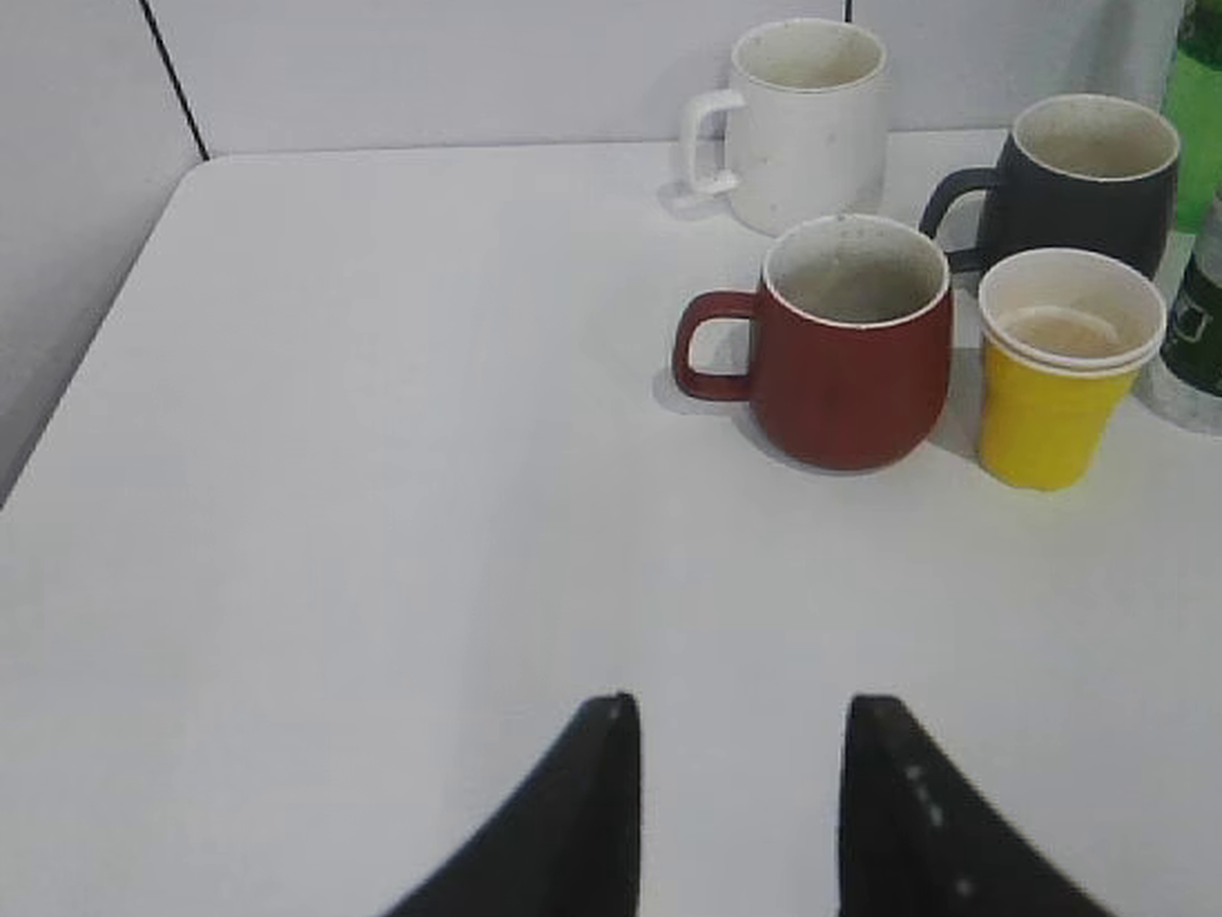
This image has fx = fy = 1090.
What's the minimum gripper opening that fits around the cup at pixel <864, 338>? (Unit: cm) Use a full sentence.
Edge to edge, the cup at pixel <864, 338> spans 9 cm.

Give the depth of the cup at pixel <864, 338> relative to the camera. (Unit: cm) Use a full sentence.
Judging by eye, the cup at pixel <864, 338> is 43 cm from the camera.

